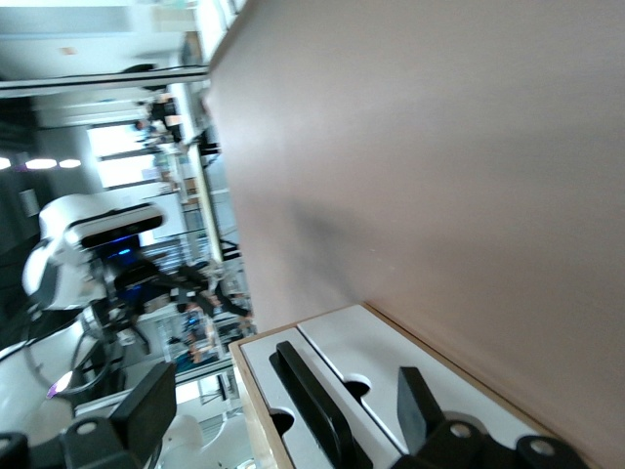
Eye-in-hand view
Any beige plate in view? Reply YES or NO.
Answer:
NO
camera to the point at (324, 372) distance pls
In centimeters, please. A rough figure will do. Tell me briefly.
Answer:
Roughly 40 cm from the viewpoint.
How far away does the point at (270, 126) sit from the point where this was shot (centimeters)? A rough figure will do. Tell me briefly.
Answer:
Approximately 79 cm.
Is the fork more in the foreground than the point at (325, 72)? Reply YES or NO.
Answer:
I can't spot any fork.
